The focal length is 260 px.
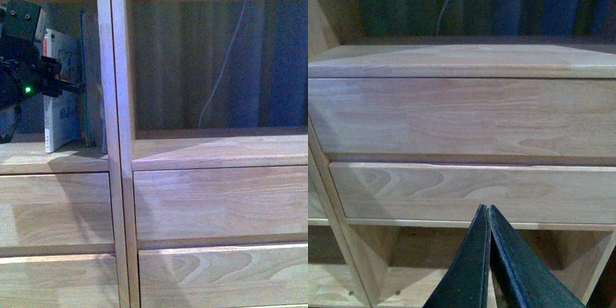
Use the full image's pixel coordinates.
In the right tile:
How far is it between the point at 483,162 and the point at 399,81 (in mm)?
192

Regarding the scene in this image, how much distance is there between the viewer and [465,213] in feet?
1.666

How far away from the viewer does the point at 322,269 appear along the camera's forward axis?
0.857 metres

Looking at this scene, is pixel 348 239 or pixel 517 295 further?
pixel 348 239

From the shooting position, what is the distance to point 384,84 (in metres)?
0.374

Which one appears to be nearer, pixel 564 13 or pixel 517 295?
pixel 517 295

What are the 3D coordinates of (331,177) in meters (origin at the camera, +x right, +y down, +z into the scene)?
(-0.247, 0.045, 0.486)

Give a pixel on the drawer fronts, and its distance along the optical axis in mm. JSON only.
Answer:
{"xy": [477, 115], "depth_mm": 389}

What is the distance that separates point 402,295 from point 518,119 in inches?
26.84

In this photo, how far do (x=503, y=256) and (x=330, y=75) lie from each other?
390 mm

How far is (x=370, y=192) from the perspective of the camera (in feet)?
1.624

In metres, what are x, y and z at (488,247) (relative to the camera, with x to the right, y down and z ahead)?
(0.008, 0.028, 0.076)

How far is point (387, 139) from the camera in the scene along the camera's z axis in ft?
1.398

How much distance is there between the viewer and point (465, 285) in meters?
0.061

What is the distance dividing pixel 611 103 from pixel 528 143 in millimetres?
130

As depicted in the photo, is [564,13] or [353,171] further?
[564,13]

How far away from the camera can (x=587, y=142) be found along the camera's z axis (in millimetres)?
400

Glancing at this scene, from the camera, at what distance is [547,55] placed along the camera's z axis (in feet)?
1.312
